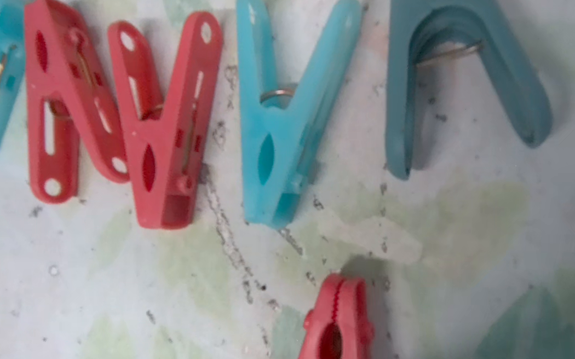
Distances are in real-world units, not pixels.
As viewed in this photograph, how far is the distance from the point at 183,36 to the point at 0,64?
0.074 metres

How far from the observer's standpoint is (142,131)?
0.111m

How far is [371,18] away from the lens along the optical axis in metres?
0.099

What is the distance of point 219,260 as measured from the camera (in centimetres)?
11.3

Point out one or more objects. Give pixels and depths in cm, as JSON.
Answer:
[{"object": "dark teal peg", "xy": [454, 38], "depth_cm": 8.3}, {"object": "light blue peg", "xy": [290, 113], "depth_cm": 9.3}]

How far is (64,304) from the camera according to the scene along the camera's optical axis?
0.452 feet

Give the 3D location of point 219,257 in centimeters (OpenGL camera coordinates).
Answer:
(-1.9, -2.2, -11.3)

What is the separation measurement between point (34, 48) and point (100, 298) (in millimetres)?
73

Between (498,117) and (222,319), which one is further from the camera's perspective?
(222,319)

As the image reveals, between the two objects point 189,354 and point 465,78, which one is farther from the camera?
point 189,354

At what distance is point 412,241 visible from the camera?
0.090m

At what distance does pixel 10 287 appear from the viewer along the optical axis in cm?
14.9

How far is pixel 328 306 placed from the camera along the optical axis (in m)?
0.085

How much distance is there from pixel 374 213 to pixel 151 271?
0.073m

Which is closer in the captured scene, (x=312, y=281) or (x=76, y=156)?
(x=312, y=281)

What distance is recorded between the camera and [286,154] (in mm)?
93

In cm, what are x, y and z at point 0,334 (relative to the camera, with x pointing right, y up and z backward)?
(-10.3, -5.4, -15.0)
